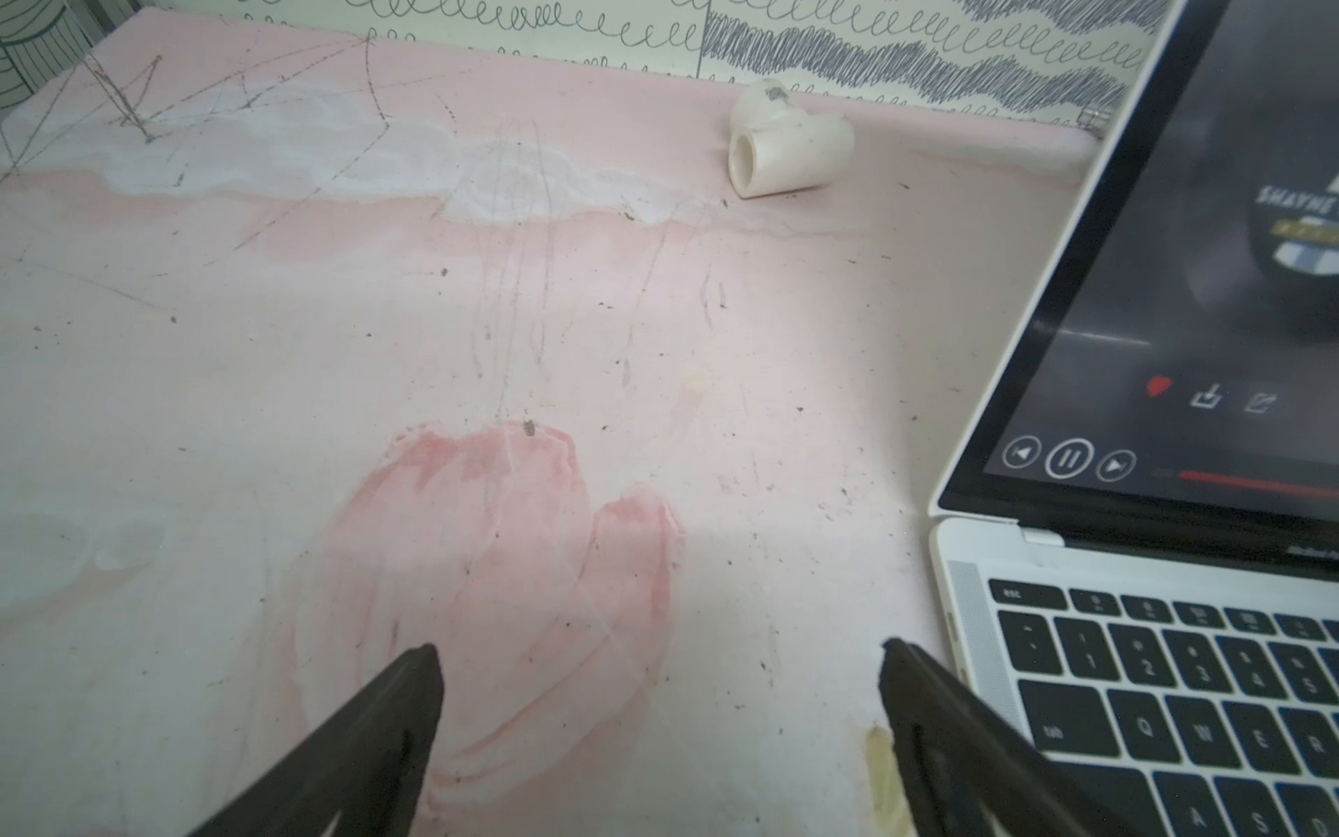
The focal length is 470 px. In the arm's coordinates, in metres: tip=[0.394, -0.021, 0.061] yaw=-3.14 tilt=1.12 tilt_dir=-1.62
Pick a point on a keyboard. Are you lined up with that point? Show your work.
Keyboard: at (1178, 699)
Where the gripper would land if it went straight down: (646, 703)
Error right in the picture ≈ 0.160 m
Error up in the picture ≈ 0.002 m
Picture right, in the arm's axes = (cos(yaw), sin(yaw)) = (cos(-3.14), sin(-3.14)) = (-1.000, -0.002)
Picture up, in the arm's axes = (-sin(yaw), cos(yaw)) = (0.002, -1.000)
Move = error right × picture right + error up × picture up = 0.160 × (-1.000, -0.002) + 0.002 × (0.002, -1.000) = (-0.160, -0.002) m
New position = tip + move = (0.394, -0.021) + (-0.160, -0.002) = (0.234, -0.023) m
Distance to move = √((-0.160)² + (-0.002)²) = 0.160 m
Lined up (within 0.02 m)? 0.160 ≥ 0.02, so no
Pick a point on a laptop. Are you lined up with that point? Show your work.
Laptop: at (1137, 503)
Where the gripper would land if it went straight down: (646, 703)
Error right in the picture ≈ 0.170 m
Error up in the picture ≈ 0.056 m
Picture right, in the arm's axes = (cos(yaw), sin(yaw)) = (cos(-3.14), sin(-3.14)) = (-1.000, -0.002)
Picture up, in the arm's axes = (-sin(yaw), cos(yaw)) = (0.002, -1.000)
Move = error right × picture right + error up × picture up = 0.170 × (-1.000, -0.002) + 0.056 × (0.002, -1.000) = (-0.170, -0.056) m
New position = tip + move = (0.394, -0.021) + (-0.170, -0.056) = (0.224, -0.077) m
Distance to move = √((-0.170)² + (-0.056)²) = 0.179 m
Lined up (within 0.02 m)? 0.179 ≥ 0.02, so no
